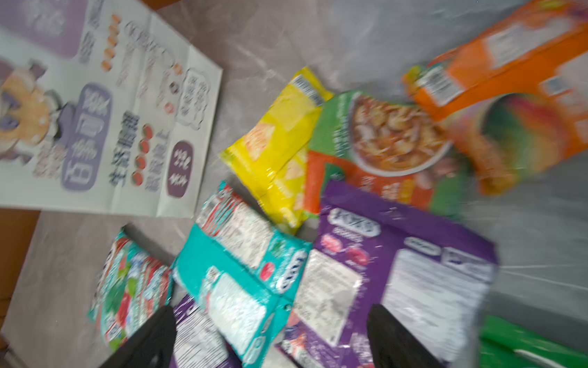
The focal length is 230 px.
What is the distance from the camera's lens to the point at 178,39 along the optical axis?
283 millimetres

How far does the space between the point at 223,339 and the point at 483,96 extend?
1.055 feet

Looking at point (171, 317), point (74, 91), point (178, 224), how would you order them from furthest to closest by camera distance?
point (178, 224) → point (74, 91) → point (171, 317)

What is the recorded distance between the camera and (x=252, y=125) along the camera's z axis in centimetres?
32.2

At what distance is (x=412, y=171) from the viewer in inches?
9.06

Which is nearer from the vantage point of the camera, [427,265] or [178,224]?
[427,265]

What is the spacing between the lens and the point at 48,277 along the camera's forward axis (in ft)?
1.371

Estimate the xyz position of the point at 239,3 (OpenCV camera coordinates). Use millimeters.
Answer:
(-95, -290, 394)

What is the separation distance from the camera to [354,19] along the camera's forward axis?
0.997ft

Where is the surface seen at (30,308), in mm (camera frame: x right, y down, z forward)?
(-531, 234, 417)

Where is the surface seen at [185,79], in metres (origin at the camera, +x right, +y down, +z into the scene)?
(-0.146, -0.130, 0.296)

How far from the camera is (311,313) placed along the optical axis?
0.699 feet

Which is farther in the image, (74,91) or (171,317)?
(74,91)

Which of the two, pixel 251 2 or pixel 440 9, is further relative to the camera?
pixel 251 2

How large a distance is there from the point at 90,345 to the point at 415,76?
21.96 inches

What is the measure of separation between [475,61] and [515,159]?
0.081 m

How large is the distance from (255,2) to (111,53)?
25.5 centimetres

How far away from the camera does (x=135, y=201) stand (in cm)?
25.2

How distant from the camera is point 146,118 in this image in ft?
0.832

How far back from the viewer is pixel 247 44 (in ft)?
1.191

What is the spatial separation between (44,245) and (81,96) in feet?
1.536

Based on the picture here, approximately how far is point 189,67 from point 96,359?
0.428 m

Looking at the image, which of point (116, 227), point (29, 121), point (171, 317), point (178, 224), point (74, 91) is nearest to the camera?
point (171, 317)
